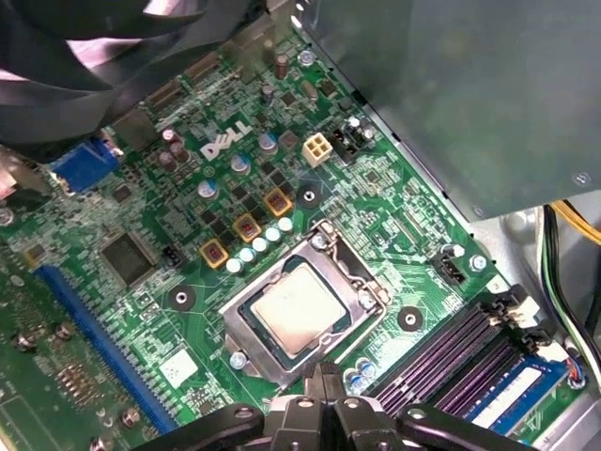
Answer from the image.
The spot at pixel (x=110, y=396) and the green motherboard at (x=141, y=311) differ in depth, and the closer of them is the spot at pixel (x=110, y=396).
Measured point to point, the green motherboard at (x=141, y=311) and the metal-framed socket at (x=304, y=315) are 7.4 cm apart.
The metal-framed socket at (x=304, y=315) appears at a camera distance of 16.7 cm.
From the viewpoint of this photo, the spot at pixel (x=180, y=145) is 16.6 cm away.
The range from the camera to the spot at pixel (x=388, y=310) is 17.6 cm.
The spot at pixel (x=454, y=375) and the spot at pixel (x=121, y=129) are 18.2 cm apart.
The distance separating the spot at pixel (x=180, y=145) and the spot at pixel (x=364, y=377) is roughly 13.4 cm.
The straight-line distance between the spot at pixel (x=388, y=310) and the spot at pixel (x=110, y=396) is 12.2 cm.
